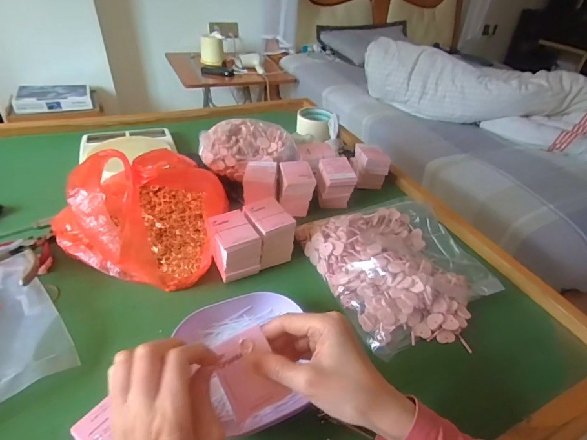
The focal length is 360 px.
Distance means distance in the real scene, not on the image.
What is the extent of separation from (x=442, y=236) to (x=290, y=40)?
1.630m

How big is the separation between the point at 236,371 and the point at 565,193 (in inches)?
50.00

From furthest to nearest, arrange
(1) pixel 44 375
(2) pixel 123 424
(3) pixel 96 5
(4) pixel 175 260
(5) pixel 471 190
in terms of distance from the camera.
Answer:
(3) pixel 96 5 > (5) pixel 471 190 > (4) pixel 175 260 > (1) pixel 44 375 > (2) pixel 123 424

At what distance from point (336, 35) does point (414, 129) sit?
987 mm

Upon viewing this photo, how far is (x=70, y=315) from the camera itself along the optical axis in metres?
0.422

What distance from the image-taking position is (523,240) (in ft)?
3.126

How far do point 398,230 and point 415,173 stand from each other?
77.8cm

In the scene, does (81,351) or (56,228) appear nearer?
(81,351)

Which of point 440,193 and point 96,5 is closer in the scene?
point 440,193

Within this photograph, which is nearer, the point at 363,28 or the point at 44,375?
the point at 44,375

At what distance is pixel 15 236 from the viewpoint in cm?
52.1

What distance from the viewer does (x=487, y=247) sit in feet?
1.730

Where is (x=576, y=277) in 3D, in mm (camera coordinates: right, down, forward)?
(717, 146, 866)

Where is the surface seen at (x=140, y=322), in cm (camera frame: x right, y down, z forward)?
(-17.3, 11.7, 42.3)

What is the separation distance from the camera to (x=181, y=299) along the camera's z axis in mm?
452

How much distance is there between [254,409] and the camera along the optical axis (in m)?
0.290

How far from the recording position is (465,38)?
209.1 cm

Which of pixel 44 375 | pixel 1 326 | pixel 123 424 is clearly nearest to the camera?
pixel 123 424

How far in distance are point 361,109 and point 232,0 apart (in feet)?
3.462

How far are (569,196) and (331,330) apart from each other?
4.008ft

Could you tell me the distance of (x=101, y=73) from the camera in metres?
1.733

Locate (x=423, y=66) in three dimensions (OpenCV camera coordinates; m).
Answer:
(0.486, -0.572, 1.315)

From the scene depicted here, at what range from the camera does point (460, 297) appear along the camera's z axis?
0.438m
